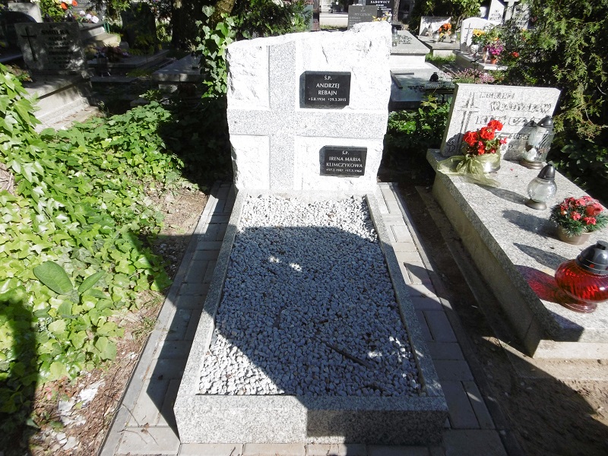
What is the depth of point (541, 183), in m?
2.28
